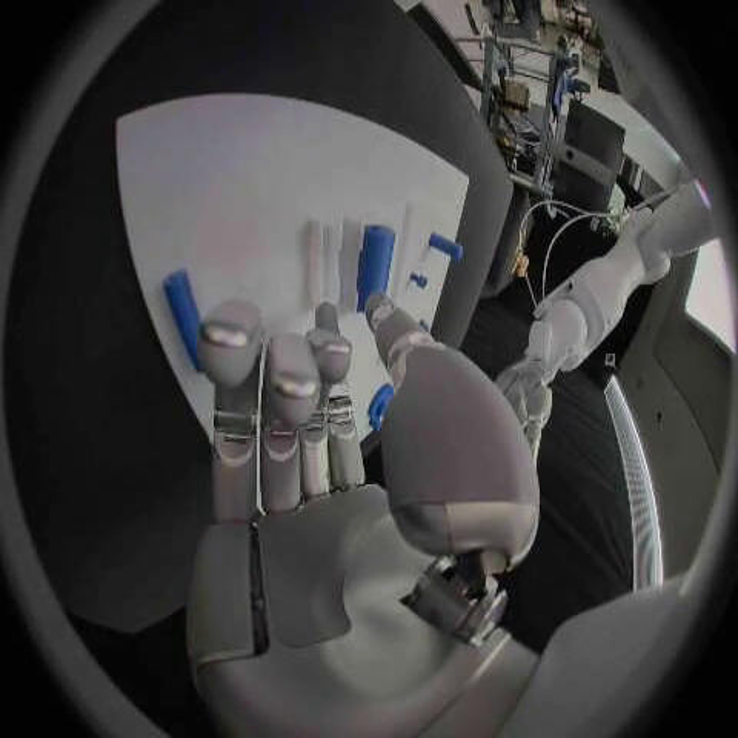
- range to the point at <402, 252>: 0.21 m.
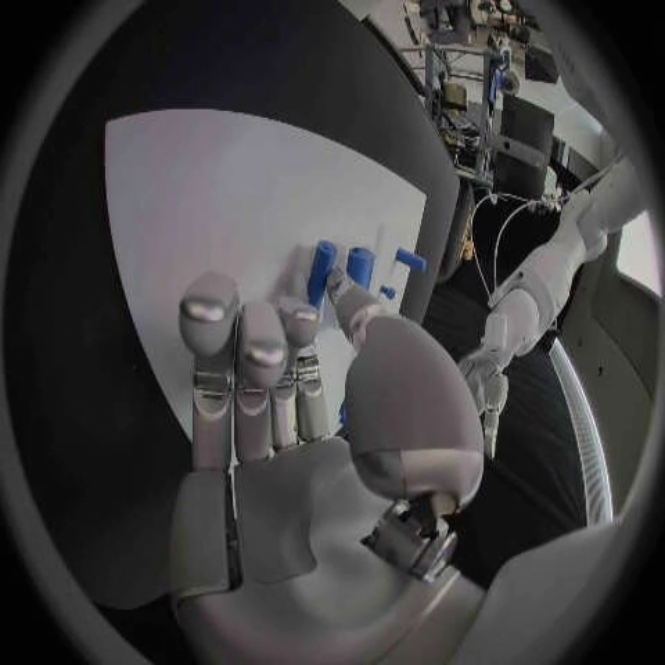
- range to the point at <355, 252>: 0.14 m.
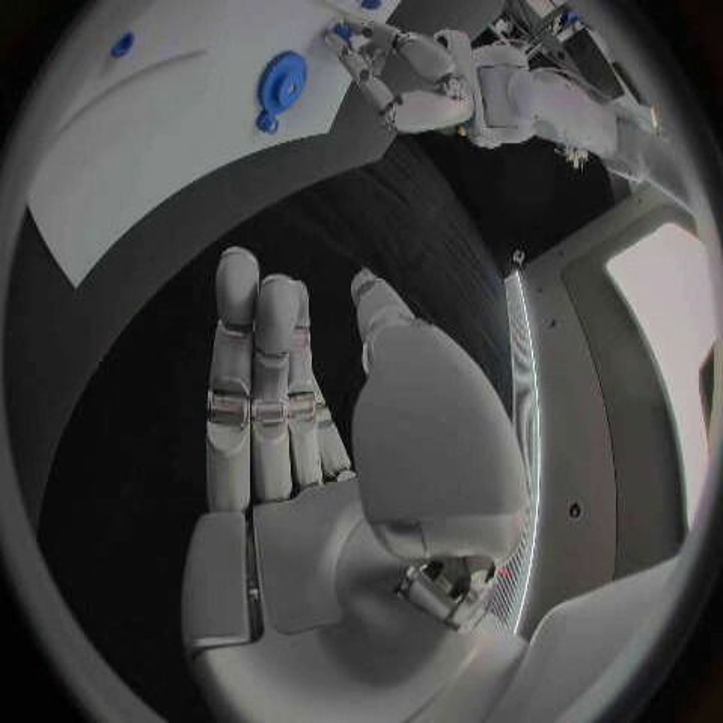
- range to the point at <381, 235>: 1.06 m.
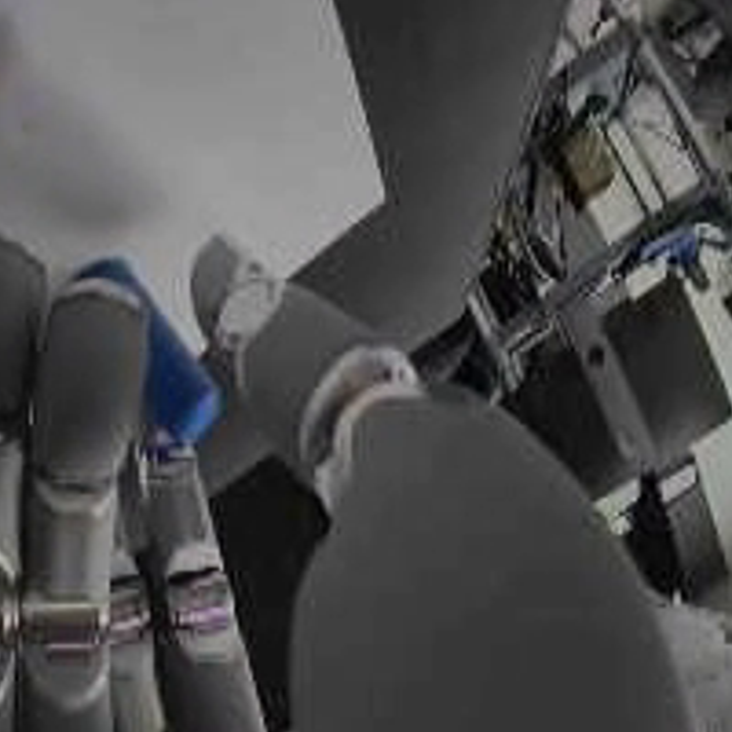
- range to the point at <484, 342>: 1.15 m.
